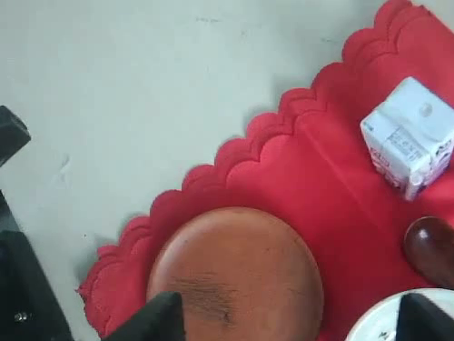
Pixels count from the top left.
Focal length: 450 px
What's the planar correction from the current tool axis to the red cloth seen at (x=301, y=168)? right by 1.5 centimeters; down by 3.5 centimeters
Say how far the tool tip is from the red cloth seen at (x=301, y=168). 26.6 centimeters
